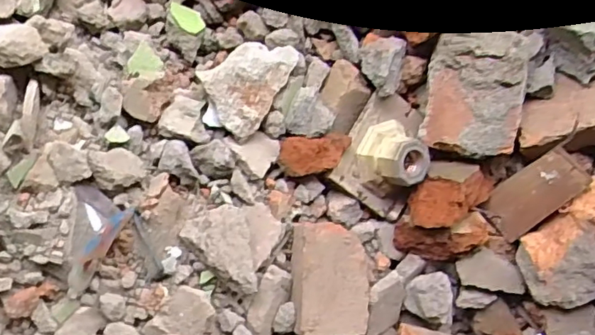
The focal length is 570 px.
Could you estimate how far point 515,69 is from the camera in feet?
2.099

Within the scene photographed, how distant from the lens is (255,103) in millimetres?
637

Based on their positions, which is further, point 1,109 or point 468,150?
point 468,150

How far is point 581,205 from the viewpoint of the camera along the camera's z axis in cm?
64.2

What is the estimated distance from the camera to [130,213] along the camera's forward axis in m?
0.586

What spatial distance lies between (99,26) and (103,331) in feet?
1.070

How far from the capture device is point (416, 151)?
651 millimetres

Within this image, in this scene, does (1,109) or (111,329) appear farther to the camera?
(111,329)

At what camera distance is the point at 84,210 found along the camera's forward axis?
56.1 centimetres

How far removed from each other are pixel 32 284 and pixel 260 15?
37.7 cm

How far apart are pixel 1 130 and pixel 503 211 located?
557mm

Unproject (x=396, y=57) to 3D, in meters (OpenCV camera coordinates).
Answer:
(0.113, -0.125, 0.649)

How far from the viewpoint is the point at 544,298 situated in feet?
2.188

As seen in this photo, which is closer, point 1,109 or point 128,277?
point 1,109

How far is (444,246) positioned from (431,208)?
5.7 centimetres

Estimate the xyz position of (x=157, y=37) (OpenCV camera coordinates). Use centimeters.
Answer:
(-15.9, -14.8, 64.8)

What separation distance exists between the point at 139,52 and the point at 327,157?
234 millimetres

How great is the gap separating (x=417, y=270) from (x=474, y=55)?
0.265 meters

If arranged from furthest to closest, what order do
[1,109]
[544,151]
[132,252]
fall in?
[544,151]
[132,252]
[1,109]

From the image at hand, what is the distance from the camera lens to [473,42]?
25.25 inches

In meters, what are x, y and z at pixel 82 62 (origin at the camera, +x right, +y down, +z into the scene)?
(-0.225, -0.110, 0.595)

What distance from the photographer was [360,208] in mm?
684

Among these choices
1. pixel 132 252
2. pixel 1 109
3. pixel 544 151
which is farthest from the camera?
pixel 544 151
